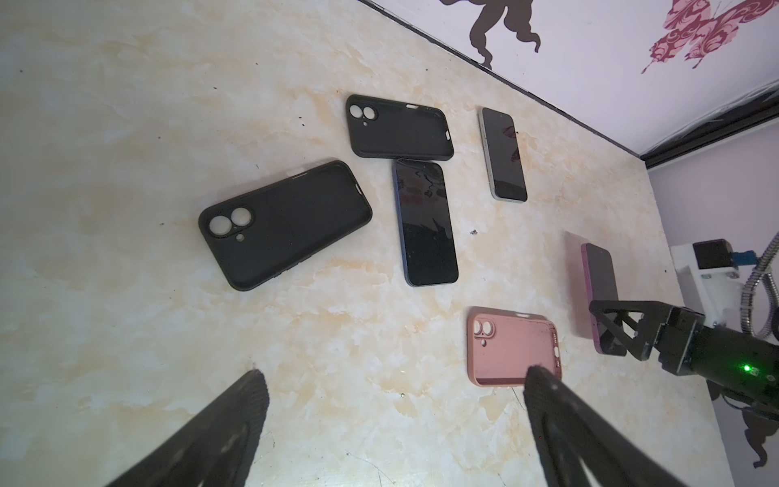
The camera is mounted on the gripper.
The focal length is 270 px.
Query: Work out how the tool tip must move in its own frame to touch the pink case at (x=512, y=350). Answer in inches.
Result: right: 6.0 inches, then down: 7.5 inches, then forward: 7.1 inches
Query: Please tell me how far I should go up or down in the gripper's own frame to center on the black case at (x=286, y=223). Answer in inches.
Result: down: 0.9 inches
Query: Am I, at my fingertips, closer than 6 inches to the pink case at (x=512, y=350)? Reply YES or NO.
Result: NO
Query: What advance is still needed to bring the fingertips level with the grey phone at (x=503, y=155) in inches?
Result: 14.5 inches
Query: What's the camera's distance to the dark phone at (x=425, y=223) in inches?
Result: 12.9 inches
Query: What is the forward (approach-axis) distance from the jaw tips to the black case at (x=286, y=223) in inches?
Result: 6.9 inches
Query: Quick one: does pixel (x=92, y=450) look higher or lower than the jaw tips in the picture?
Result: lower
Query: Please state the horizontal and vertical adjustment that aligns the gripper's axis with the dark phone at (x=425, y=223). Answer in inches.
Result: right: 1.6 inches, then down: 2.0 inches
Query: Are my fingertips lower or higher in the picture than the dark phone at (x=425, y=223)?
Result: lower
